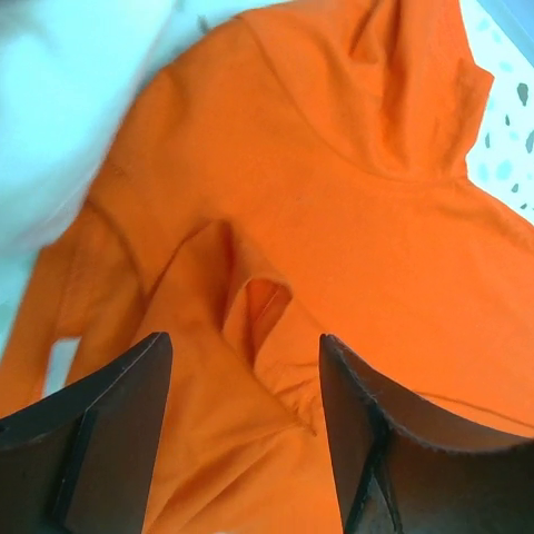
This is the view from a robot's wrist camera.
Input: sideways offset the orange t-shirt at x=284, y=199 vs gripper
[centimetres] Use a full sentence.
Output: Laterally, the orange t-shirt lies away from the gripper tips by 1.9 cm to the right.
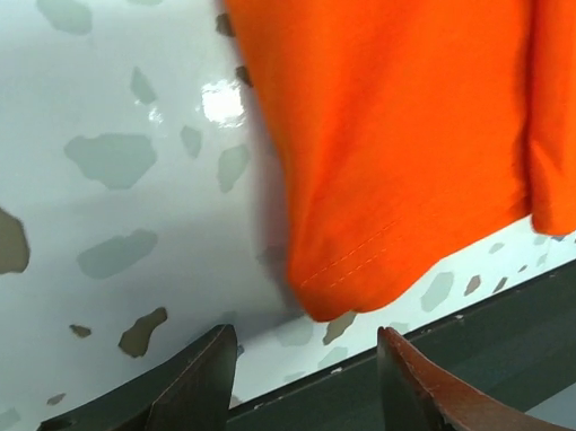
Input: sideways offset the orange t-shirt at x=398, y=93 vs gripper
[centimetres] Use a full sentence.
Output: Laterally, the orange t-shirt at x=398, y=93 lies away from the gripper tips by 2.9 cm to the right.
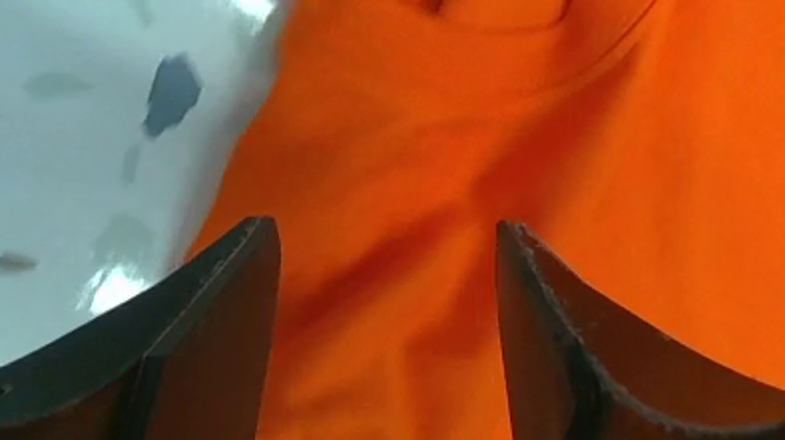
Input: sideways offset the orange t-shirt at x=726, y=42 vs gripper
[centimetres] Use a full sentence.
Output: Laterally, the orange t-shirt lies away from the gripper tips by 11.1 cm to the right.
